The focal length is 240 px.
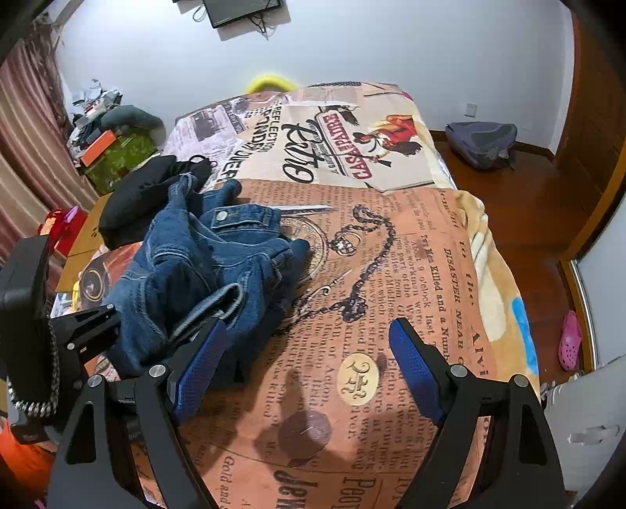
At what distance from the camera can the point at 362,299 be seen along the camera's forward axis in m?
0.219

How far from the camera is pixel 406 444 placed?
12.0 centimetres

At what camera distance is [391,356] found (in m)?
0.169

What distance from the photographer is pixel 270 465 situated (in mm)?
122

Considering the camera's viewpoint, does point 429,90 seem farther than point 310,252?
Yes

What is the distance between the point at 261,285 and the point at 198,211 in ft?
0.681

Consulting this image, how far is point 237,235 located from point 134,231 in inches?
11.48

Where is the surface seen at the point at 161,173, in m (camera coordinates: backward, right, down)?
(-0.487, -0.351, -0.208)

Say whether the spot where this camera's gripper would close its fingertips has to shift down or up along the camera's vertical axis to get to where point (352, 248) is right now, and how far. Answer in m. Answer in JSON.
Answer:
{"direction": "up", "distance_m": 0.050}

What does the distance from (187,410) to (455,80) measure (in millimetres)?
1670

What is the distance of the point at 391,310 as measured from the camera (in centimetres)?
19.9

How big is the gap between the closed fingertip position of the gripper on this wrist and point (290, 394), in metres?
0.074

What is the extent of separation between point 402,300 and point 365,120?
503mm

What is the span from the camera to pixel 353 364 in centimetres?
17.1

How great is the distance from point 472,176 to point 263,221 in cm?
129.9

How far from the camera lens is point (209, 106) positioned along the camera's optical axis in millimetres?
653

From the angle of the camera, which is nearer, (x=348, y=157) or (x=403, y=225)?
(x=403, y=225)

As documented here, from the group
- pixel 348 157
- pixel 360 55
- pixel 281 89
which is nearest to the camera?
pixel 348 157

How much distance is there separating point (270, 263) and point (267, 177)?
238mm

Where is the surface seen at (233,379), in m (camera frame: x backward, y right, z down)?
(-0.162, -0.055, 0.092)

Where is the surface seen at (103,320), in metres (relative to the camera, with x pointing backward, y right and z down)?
(-0.136, -0.159, 0.049)

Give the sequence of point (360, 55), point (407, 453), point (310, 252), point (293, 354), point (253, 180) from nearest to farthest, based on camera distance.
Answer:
point (407, 453) → point (293, 354) → point (310, 252) → point (253, 180) → point (360, 55)

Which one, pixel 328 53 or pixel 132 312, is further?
pixel 328 53

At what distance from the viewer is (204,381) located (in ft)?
0.263

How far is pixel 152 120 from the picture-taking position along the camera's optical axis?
1256mm

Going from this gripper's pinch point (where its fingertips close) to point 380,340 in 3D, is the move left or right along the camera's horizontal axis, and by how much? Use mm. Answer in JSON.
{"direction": "right", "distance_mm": 59}

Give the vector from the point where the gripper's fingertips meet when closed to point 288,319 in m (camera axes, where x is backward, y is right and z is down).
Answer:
(-0.095, -0.017, 0.021)
